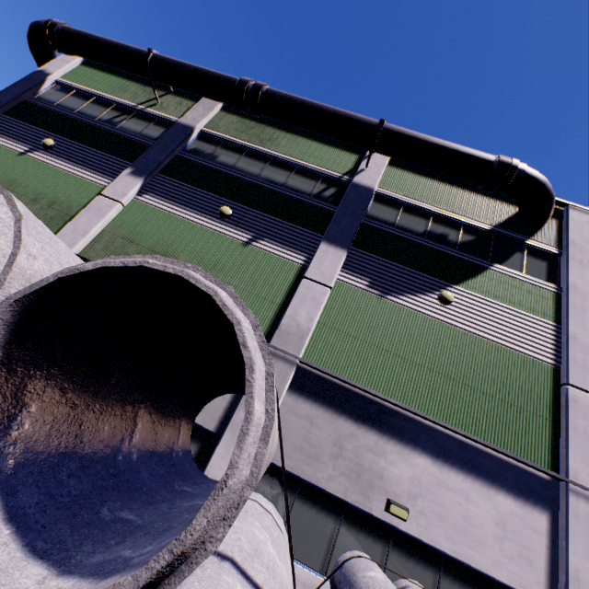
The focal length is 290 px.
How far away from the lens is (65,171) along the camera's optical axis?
1131cm

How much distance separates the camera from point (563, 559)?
644 cm

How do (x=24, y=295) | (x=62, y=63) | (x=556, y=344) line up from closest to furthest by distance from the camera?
(x=24, y=295) < (x=556, y=344) < (x=62, y=63)

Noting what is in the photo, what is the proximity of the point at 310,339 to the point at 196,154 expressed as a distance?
9.24 meters

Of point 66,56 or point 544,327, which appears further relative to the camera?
point 66,56

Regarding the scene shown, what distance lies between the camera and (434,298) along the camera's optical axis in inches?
373

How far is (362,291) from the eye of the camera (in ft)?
31.1

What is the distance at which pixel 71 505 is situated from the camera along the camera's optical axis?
2338 mm

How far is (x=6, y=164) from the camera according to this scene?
1135cm

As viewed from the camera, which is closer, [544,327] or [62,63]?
[544,327]

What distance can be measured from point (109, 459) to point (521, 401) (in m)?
9.66

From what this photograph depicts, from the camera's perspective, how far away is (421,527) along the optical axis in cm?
670

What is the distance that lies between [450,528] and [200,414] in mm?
6448

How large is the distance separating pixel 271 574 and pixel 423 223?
36.4 feet

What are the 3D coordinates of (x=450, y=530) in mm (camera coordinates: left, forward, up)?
(-3546, 6695, -5367)

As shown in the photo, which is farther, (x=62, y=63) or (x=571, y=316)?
(x=62, y=63)

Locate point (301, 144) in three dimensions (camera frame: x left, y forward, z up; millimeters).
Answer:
(-297, 12672, 6435)

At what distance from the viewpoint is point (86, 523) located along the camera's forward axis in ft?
7.47

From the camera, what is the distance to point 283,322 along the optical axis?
28.3 feet

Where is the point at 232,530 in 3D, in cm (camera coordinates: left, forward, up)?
(69, 325, -261)

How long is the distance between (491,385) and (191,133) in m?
14.2

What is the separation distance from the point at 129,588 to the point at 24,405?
1687 mm

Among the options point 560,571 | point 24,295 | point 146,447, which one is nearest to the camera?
point 24,295
